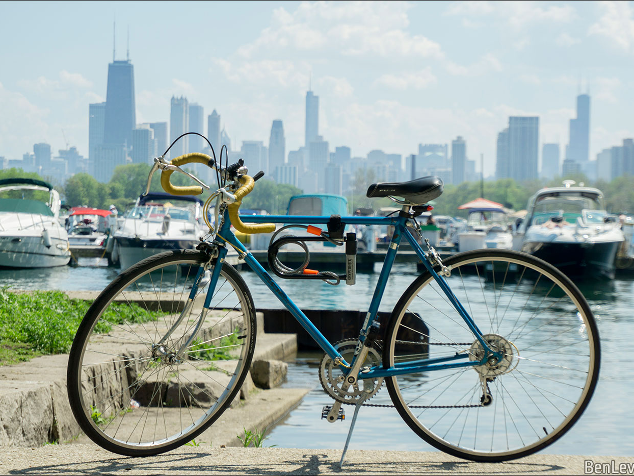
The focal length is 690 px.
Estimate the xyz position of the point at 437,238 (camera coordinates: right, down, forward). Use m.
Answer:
(6.87, 0.00, 39.31)

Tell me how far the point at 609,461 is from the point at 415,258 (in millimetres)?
14377

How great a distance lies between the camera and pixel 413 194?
273 cm

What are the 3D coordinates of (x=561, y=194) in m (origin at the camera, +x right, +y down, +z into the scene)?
(8.83, -1.56, 24.72)

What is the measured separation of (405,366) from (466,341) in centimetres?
35

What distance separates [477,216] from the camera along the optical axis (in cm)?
5191

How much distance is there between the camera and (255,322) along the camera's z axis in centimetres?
291

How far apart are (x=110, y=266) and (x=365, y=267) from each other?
38.0 ft

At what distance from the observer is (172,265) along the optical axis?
8.92 ft

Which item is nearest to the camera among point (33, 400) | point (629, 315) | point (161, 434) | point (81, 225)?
point (33, 400)

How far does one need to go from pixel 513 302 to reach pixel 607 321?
3.70 m

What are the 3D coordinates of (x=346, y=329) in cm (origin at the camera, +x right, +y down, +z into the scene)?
(45, 140, 1046)

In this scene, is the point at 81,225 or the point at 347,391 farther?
the point at 81,225

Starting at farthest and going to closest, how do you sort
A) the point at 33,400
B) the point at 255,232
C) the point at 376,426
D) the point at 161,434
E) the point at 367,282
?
the point at 367,282
the point at 376,426
the point at 161,434
the point at 33,400
the point at 255,232

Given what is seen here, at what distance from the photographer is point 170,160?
265 centimetres

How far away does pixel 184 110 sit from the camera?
58.1m

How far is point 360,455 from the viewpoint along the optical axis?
2862 millimetres

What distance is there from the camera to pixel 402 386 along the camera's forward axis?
3.43 m

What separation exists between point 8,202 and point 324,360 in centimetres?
2616

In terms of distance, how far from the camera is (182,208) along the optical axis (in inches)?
959

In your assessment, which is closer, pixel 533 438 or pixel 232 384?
pixel 232 384

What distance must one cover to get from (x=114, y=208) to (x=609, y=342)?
3763 centimetres

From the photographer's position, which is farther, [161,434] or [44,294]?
[44,294]
